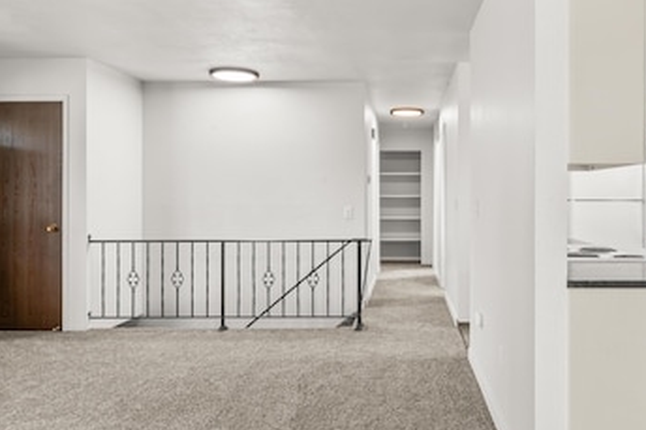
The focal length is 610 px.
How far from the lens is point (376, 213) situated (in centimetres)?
913

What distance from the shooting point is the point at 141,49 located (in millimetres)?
5593

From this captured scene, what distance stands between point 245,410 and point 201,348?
1696 mm

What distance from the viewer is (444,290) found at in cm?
801

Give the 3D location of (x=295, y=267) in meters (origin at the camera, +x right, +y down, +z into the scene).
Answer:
(-0.28, 0.60, 7.20)

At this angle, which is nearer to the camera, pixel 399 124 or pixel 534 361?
pixel 534 361

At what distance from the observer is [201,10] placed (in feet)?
14.2

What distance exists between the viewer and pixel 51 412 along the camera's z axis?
3855mm

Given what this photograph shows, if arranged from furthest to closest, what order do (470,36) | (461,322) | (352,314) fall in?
(352,314)
(461,322)
(470,36)

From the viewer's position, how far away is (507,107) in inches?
116

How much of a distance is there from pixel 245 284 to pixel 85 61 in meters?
2.92

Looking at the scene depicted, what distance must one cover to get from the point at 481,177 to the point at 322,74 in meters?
2.96

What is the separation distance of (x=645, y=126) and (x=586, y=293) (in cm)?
69

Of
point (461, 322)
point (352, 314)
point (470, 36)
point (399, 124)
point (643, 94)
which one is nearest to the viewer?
point (643, 94)

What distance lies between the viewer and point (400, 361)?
15.4 feet

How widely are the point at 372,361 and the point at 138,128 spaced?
159 inches

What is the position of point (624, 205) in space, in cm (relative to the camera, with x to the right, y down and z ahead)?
(249, -8, 481)

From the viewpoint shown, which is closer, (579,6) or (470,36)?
(579,6)

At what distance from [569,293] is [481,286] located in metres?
1.74

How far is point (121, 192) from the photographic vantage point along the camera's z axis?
6.80 metres

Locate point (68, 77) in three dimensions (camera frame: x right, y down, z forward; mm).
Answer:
(-2319, -1280, 6004)

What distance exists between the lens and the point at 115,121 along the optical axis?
21.6 ft

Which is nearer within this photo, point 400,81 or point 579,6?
point 579,6
